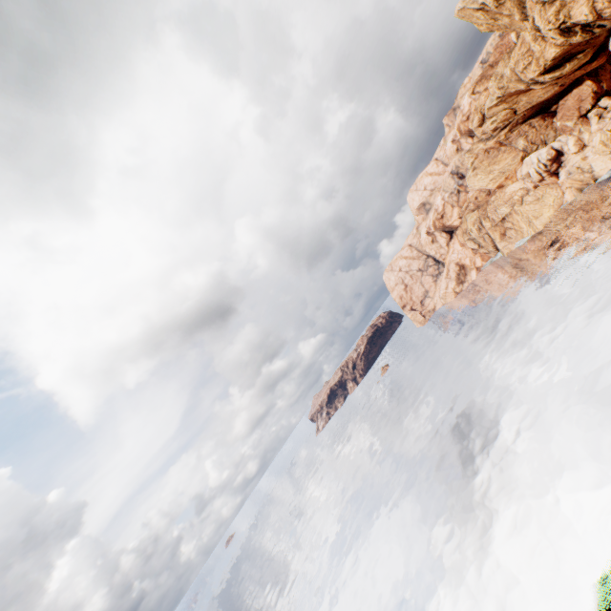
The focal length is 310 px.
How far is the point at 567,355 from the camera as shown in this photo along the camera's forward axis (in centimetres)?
4378

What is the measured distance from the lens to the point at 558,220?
251ft

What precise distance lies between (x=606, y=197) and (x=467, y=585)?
7406 centimetres

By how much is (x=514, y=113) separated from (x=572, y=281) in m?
50.7

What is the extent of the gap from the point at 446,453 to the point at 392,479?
18.2 metres

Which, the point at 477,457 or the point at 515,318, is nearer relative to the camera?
the point at 477,457

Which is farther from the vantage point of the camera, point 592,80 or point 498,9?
point 592,80

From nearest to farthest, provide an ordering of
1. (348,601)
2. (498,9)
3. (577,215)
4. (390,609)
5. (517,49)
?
(390,609) → (498,9) → (348,601) → (517,49) → (577,215)

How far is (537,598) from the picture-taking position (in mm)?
27781

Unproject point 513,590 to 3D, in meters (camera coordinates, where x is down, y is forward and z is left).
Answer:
(28.13, 30.16, -20.50)

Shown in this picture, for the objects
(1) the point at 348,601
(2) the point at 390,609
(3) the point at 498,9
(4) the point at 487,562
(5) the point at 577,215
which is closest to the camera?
(4) the point at 487,562

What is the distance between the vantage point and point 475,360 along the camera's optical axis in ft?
224

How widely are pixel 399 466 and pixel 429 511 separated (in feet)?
65.4

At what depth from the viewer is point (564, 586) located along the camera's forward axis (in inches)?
1043

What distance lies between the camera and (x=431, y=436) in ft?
211

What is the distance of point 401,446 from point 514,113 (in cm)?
8871

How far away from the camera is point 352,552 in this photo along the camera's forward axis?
6369 centimetres

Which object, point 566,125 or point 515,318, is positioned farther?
point 566,125

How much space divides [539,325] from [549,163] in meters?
51.7

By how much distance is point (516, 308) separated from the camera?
6638 cm

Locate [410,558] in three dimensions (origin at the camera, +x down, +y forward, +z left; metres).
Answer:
(38.59, 46.69, -15.98)

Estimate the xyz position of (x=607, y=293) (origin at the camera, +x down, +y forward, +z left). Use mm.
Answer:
(-1735, 44406, -43921)

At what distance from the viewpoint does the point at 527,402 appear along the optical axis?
45.1 metres
